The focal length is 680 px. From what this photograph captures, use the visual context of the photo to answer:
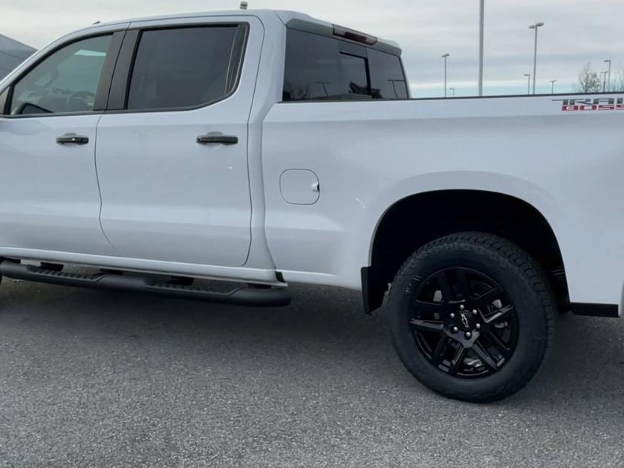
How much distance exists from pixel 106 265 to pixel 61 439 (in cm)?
141

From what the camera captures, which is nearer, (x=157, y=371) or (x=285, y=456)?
(x=285, y=456)

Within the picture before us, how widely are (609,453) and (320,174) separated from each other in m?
1.81

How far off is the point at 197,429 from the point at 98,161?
1763 mm

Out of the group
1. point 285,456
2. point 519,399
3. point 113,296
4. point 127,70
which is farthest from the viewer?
point 113,296

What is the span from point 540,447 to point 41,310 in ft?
12.0

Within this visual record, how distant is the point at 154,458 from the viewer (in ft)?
9.38

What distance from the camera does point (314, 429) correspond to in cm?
314

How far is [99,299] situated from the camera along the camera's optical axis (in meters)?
5.33

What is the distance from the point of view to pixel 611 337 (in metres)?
4.39

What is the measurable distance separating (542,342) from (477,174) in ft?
2.69

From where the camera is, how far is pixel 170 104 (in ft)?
12.9

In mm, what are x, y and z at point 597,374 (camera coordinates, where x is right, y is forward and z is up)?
(1576, 3789, -771)

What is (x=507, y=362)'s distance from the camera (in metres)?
3.24

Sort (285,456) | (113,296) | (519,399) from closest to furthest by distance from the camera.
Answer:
(285,456) < (519,399) < (113,296)

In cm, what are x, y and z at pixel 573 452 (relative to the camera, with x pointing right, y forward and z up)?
(111, 294, -93)

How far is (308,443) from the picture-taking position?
301 centimetres

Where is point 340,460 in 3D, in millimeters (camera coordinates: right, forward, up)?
(118, 2859, -944)

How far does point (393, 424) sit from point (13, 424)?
176 cm

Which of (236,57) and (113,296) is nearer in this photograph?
(236,57)

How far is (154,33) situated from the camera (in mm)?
4068

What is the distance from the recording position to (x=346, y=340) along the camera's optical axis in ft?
14.3

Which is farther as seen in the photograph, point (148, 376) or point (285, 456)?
point (148, 376)
